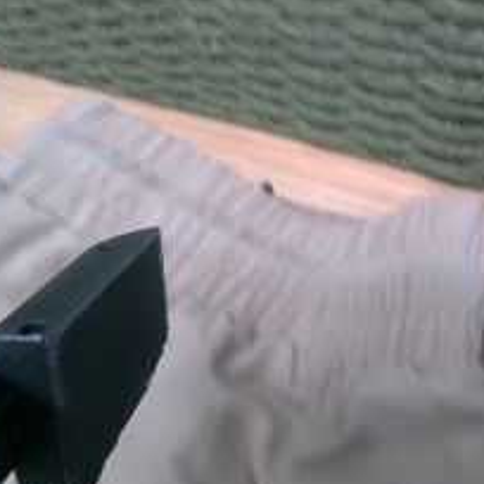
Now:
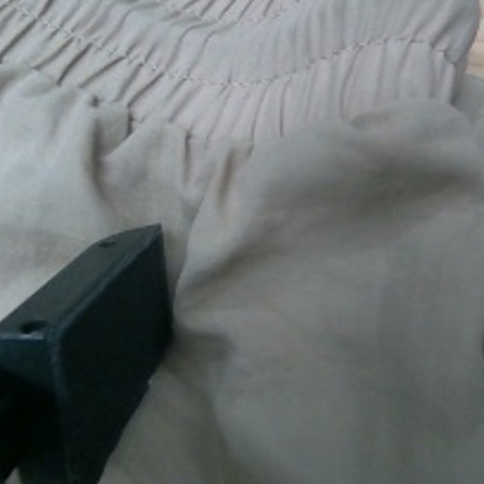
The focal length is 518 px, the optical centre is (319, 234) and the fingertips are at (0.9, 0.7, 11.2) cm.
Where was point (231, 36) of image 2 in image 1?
[323, 272]
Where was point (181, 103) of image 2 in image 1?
[288, 322]
